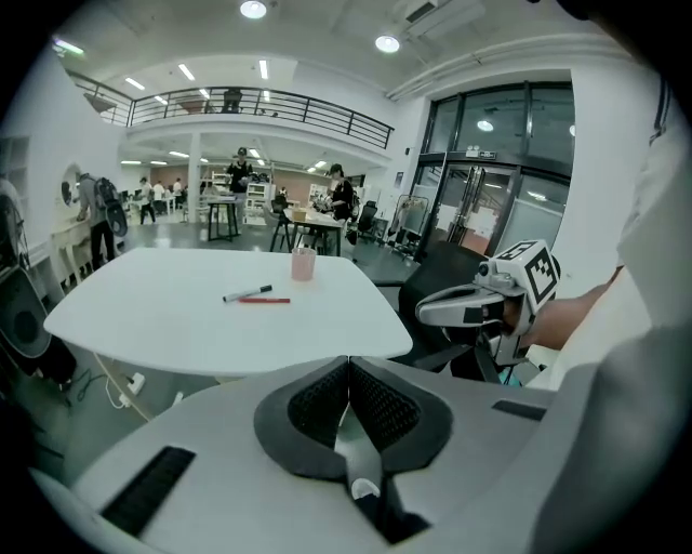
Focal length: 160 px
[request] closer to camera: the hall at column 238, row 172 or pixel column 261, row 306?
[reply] pixel column 261, row 306
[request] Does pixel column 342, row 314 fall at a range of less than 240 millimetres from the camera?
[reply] Nope.
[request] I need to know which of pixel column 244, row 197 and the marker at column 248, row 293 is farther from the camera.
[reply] pixel column 244, row 197
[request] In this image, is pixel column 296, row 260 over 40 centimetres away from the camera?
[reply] Yep.
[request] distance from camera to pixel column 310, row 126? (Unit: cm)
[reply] 327.8
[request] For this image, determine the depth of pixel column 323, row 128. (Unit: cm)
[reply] 340.8
